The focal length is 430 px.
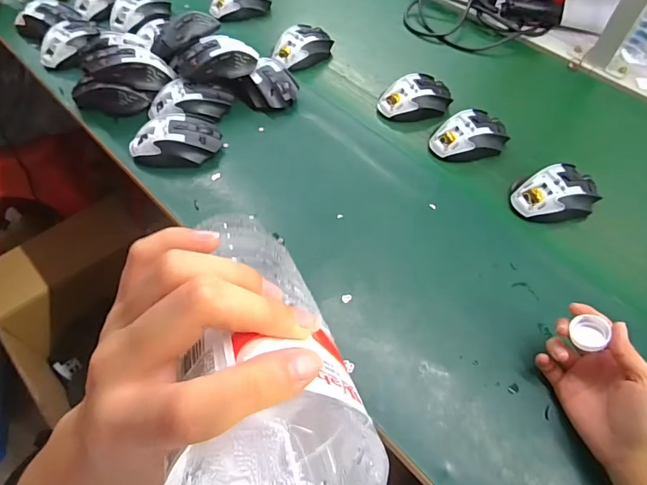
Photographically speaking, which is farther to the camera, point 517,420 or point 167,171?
point 167,171

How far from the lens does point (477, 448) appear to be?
0.393m

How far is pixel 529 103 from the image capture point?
0.791m

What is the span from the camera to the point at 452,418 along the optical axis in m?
0.406

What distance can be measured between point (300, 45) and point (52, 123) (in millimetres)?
612

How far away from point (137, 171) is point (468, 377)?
0.471 m

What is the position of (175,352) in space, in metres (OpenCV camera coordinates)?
(-0.049, 0.036, 0.142)

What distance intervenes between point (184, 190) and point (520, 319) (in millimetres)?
426

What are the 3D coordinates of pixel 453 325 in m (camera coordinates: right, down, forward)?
(0.139, 0.089, 0.460)

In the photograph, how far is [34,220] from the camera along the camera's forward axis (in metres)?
1.537

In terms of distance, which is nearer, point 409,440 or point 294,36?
point 409,440

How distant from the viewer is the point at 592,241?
0.551 metres

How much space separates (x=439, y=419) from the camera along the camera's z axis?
40.5 centimetres

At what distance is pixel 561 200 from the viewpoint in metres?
0.535

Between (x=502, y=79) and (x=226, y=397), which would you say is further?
(x=502, y=79)

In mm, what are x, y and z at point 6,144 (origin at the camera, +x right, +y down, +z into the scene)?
(-676, -209, 915)

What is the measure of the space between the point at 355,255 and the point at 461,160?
228 mm

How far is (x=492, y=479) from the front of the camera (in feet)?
1.247

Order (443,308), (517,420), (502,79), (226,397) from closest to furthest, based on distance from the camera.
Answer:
1. (226,397)
2. (517,420)
3. (443,308)
4. (502,79)

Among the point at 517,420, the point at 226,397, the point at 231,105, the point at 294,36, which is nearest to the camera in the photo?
the point at 226,397

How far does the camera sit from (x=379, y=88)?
2.269 ft

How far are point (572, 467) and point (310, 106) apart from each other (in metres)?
0.550

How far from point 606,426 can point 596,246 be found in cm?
25.8
